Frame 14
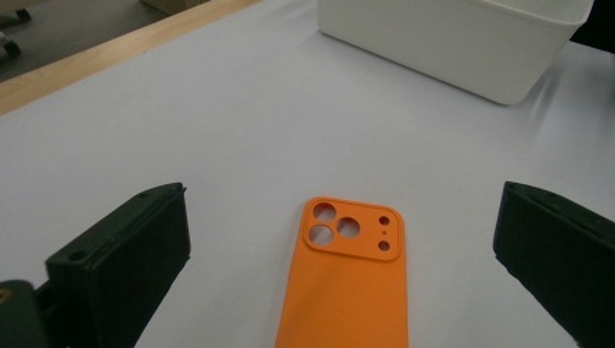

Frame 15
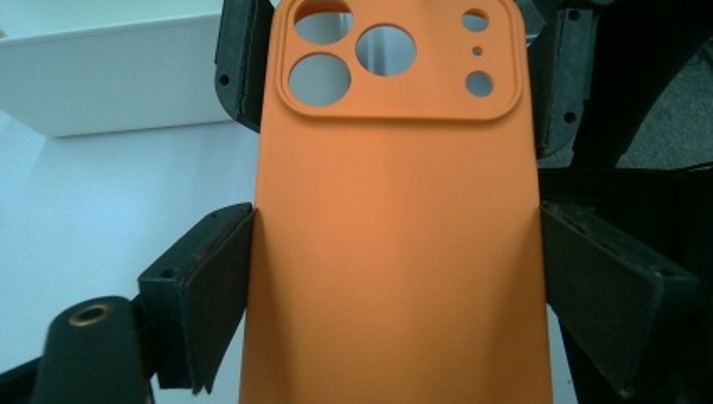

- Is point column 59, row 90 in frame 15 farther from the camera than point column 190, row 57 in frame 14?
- no
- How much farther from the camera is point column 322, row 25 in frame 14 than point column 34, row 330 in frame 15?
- 18.2 cm
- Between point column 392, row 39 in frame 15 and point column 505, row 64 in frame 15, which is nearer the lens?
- point column 505, row 64 in frame 15
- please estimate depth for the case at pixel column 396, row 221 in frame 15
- 8.6 cm
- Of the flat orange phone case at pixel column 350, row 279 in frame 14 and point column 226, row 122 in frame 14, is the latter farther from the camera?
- yes
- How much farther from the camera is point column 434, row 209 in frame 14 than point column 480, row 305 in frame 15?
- 16.9 cm
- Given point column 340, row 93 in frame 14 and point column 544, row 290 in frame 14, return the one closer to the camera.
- point column 544, row 290 in frame 14
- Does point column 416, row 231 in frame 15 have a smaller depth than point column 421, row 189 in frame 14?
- yes
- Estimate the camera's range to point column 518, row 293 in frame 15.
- 8.3 cm
